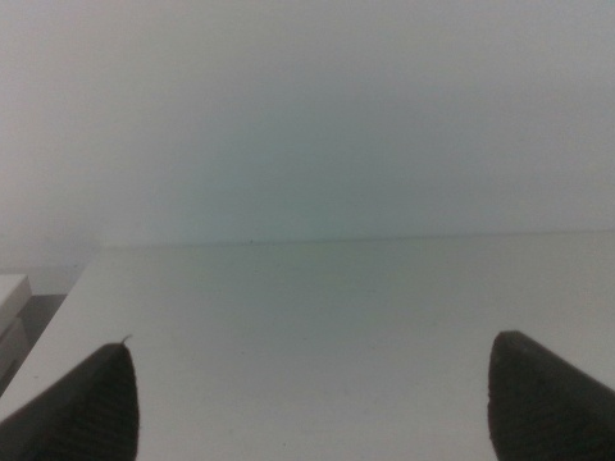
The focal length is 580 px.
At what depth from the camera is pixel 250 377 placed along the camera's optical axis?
1.438 ft

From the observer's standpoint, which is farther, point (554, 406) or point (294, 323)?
point (294, 323)

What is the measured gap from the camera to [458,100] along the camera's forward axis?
0.61m

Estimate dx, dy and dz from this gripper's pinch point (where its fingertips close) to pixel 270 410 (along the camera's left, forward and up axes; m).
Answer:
(0.027, 0.286, -0.095)

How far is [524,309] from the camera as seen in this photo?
52.6cm

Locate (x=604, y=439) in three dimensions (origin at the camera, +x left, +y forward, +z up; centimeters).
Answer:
(-4.0, 8.0, -2.9)

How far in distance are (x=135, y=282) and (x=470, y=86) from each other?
0.40m

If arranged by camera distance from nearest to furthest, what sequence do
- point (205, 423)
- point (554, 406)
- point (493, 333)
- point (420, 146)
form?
point (554, 406) → point (205, 423) → point (493, 333) → point (420, 146)

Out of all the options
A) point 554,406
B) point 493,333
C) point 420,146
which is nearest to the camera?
point 554,406

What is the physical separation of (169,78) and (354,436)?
1.279 ft

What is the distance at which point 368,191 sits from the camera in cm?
64.4

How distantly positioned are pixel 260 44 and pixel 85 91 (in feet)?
0.60

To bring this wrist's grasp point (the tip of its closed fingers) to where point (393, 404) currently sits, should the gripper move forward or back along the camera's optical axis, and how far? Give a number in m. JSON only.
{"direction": "forward", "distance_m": 0.289}

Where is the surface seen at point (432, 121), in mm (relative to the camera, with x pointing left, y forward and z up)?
(-131, 615, 115)

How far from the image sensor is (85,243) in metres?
0.66

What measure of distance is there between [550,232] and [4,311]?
585mm

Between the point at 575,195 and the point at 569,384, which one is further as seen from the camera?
the point at 575,195

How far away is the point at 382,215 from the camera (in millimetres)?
658

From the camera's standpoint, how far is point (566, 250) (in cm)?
63.3

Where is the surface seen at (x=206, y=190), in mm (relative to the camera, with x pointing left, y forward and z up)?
(111, 637, 45)

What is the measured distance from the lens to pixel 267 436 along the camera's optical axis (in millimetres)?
382

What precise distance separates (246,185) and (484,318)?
28.4 cm

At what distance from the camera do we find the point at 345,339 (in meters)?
0.48

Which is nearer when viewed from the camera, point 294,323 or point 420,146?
point 294,323

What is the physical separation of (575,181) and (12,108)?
605 mm

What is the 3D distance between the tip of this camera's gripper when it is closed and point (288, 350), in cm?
35.7

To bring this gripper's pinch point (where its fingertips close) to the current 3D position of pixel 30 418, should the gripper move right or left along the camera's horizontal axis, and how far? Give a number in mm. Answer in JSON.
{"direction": "left", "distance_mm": 43}
